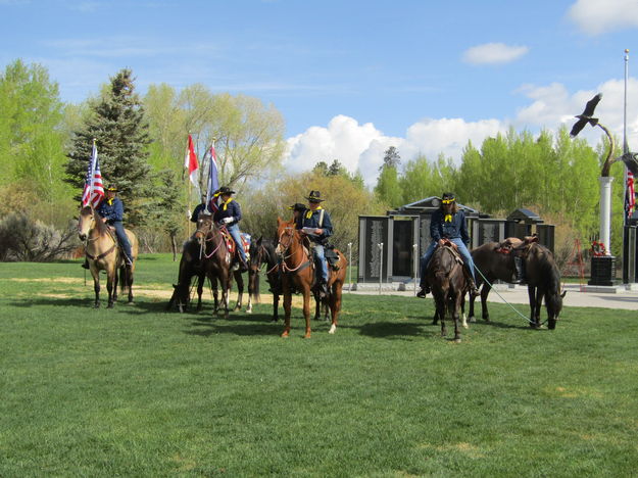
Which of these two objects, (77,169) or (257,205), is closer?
(77,169)

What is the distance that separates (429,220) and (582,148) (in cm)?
2777

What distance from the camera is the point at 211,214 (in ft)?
46.0

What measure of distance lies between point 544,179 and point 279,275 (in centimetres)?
4103

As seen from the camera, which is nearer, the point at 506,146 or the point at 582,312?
the point at 582,312

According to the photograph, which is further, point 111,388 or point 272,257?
point 272,257

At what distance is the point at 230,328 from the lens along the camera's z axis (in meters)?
12.2

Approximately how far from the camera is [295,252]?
11172 mm

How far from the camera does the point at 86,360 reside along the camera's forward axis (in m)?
9.09

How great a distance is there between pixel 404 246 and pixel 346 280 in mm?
5327

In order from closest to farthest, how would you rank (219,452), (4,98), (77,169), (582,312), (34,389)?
(219,452)
(34,389)
(582,312)
(77,169)
(4,98)

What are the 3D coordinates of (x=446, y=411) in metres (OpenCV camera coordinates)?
(1.30, 1.75, 6.63)

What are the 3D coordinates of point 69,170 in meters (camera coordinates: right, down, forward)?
(-15.43, -4.27, 40.34)

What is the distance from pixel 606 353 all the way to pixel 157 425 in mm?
7219

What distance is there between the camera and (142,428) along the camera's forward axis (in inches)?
235

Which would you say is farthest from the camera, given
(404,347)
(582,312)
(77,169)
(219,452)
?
(77,169)

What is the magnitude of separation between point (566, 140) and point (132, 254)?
39.8 m

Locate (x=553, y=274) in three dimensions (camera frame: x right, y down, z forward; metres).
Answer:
(4.56, 0.68, 12.66)

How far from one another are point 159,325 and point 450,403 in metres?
7.08

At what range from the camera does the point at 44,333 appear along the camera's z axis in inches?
445

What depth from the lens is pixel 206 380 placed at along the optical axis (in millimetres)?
7883

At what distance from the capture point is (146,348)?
10016 millimetres

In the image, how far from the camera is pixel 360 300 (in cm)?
1794
